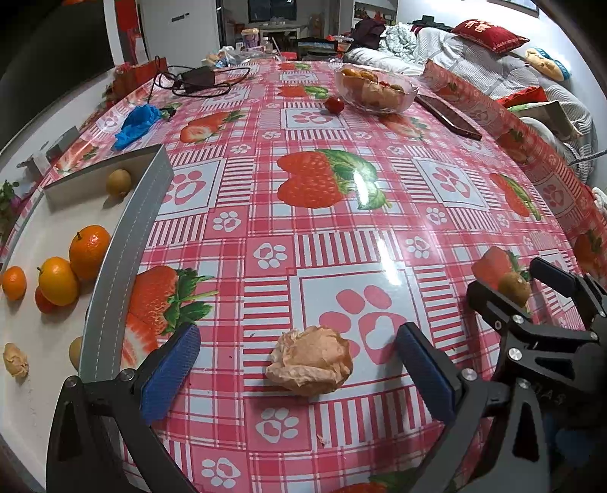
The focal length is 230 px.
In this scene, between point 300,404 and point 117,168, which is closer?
point 300,404

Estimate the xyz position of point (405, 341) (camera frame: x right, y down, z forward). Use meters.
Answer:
(0.049, 0.038, 0.093)

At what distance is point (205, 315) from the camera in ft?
0.373

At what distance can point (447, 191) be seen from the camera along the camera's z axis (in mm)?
172

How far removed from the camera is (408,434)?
3.09 inches

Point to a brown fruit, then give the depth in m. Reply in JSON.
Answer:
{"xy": [118, 183], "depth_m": 0.154}

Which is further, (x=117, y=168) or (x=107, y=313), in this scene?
(x=117, y=168)

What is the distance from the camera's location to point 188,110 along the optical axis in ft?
0.901

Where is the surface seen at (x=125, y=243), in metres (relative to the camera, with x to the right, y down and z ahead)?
(-0.103, -0.009, 0.112)

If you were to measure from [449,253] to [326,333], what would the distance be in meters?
0.109

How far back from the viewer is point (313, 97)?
0.285 metres

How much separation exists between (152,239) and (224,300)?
0.253ft

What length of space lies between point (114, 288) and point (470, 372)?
0.169 m

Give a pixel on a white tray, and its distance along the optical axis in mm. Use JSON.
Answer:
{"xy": [125, 243], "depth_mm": 112}

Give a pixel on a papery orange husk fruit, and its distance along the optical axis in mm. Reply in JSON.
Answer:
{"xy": [309, 360], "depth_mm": 82}

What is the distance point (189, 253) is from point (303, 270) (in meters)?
0.072

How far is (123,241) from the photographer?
110 mm

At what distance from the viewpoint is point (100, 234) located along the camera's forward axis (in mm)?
112

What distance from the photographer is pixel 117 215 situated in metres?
0.154

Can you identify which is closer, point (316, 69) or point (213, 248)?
point (213, 248)
